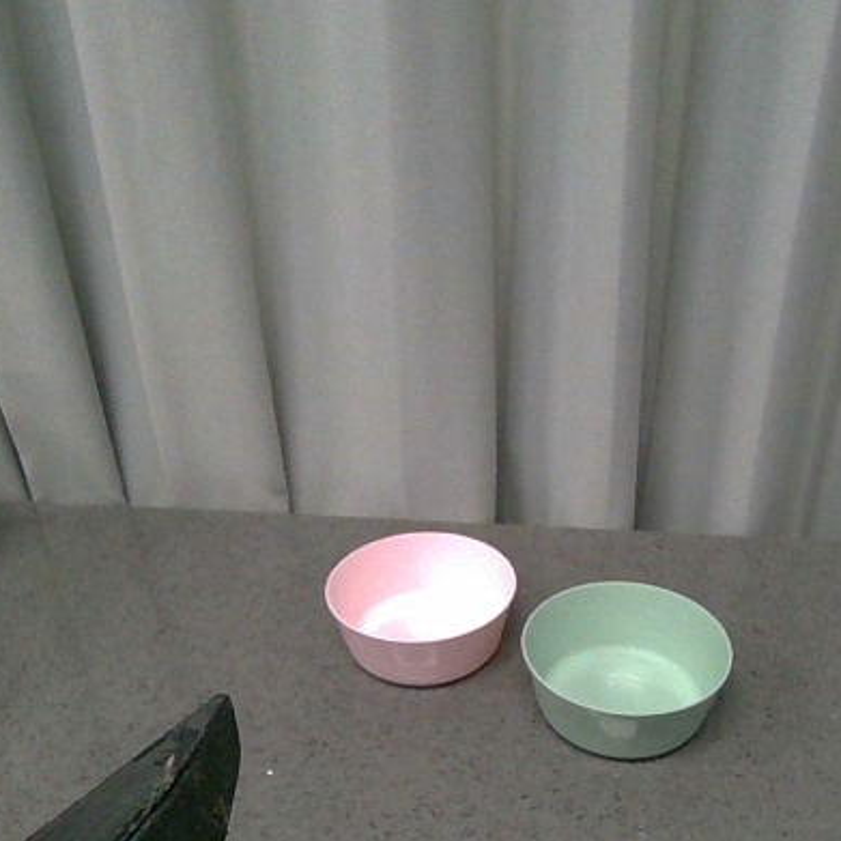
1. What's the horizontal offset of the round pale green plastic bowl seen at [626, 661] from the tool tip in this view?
right: 6.8 centimeters
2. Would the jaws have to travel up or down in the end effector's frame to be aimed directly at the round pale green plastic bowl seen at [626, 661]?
down
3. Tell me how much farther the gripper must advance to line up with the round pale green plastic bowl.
around 34.5 centimeters
